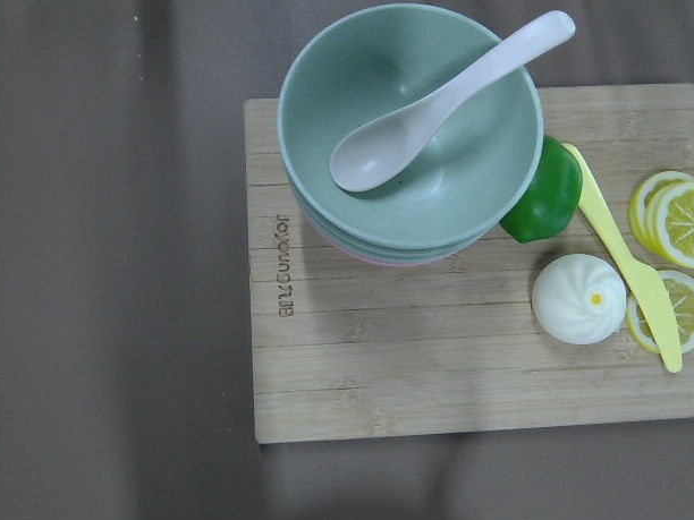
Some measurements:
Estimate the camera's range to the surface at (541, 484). Approximately 36.1 cm.
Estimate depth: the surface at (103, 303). Approximately 36.8 cm.
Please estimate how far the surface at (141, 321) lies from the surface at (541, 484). Approximately 30.0 cm.
